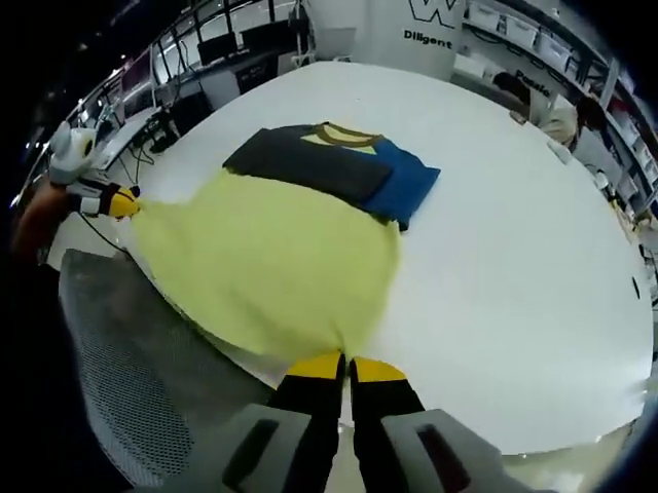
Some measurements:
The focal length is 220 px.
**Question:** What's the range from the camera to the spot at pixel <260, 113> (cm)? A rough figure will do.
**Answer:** about 47 cm

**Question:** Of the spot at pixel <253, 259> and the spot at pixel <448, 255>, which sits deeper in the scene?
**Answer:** the spot at pixel <448, 255>

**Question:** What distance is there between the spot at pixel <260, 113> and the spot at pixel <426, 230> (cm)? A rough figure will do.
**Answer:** about 52 cm

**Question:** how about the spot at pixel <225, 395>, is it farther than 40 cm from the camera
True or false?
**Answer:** false

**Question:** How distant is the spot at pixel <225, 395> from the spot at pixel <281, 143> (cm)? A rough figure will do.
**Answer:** about 40 cm

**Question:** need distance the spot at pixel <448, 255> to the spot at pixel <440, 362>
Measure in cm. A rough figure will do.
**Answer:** about 13 cm

